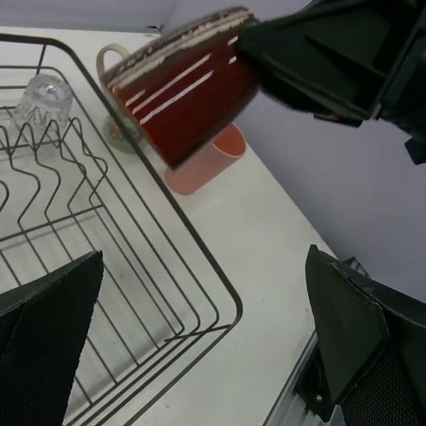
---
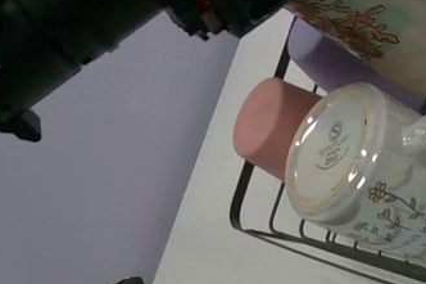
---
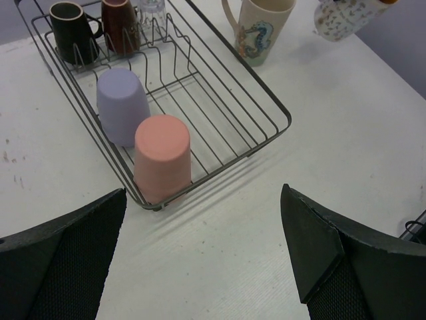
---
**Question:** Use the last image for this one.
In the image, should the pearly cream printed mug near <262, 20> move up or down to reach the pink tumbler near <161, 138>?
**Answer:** Down.

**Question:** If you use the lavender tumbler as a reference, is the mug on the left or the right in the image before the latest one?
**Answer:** Right.

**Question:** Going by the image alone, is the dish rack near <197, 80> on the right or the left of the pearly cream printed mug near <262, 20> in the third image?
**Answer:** Left.

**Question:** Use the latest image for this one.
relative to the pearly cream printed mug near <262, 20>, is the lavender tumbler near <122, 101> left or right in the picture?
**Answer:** Left.

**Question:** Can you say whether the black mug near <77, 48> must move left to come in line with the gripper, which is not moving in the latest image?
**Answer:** No.

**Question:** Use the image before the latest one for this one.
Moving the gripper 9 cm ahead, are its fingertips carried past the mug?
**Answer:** No.

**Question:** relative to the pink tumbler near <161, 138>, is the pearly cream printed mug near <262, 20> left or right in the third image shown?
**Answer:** Right.

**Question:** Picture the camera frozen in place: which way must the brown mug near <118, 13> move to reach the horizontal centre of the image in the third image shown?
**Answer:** Right.

